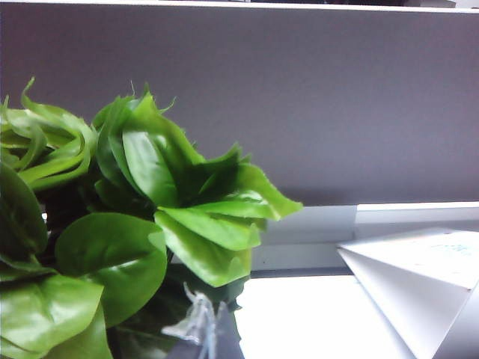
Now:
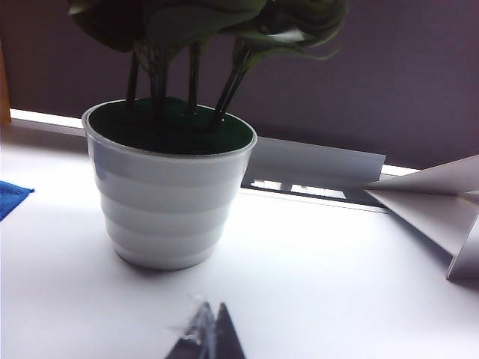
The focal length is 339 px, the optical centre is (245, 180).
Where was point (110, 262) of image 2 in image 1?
out of view
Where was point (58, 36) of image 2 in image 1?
out of view
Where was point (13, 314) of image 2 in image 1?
out of view
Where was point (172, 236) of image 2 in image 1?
out of view
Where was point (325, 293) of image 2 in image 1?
out of view
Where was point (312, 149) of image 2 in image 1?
hidden
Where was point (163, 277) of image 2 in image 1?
out of view
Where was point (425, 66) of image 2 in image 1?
[390, 113]
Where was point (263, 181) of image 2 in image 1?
hidden
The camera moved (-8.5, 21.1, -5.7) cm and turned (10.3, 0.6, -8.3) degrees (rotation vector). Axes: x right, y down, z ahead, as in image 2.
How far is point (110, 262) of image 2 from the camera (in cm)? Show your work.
In image 1: out of view, so can't triangulate
Depth: about 33.6 cm
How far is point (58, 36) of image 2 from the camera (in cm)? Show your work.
In image 1: out of view, so can't triangulate
Depth: about 56.2 cm
